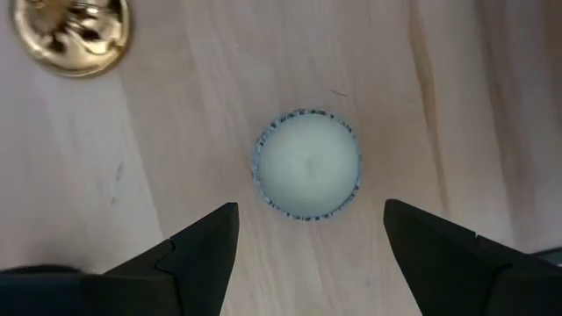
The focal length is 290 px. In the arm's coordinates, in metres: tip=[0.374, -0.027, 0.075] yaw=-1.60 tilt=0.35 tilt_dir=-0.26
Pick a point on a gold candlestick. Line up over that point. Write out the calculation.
Gold candlestick: pixel (73, 32)
Where the gripper would land: (294, 194)
Offset right in the image ≈ -0.126 m
Offset up in the image ≈ 0.093 m
Image right, in the arm's axes = (cos(yaw), sin(yaw)) = (cos(-1.60), sin(-1.60)) = (-0.029, -1.000)
Image up, in the arm's axes = (-sin(yaw), cos(yaw)) = (1.000, -0.029)
Move = offset right × image right + offset up × image up = -0.126 × (-0.029, -1.000) + 0.093 × (1.000, -0.029) = (0.097, 0.123) m
New position = tip + move = (0.374, -0.027) + (0.097, 0.123) = (0.471, 0.096) m
Distance to move = √(0.097² + 0.123²) = 0.157 m
Lined up before the move (within 0.02 m)? 0.157 ≥ 0.02, so no
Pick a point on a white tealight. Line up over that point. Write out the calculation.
White tealight: pixel (309, 157)
Where the gripper would land: (294, 194)
Offset right in the image ≈ 0.008 m
Offset up in the image ≈ 0.021 m
Image right, in the arm's axes = (cos(yaw), sin(yaw)) = (cos(-1.60), sin(-1.60)) = (-0.029, -1.000)
Image up, in the arm's axes = (-sin(yaw), cos(yaw)) = (1.000, -0.029)
Move = offset right × image right + offset up × image up = 0.008 × (-0.029, -1.000) + 0.021 × (1.000, -0.029) = (0.021, -0.009) m
New position = tip + move = (0.374, -0.027) + (0.021, -0.009) = (0.395, -0.036) m
Distance to move = √(0.021² + (-0.009)²) = 0.023 m
Lined up before the move (within 0.02 m)? 0.023 ≥ 0.02, so no
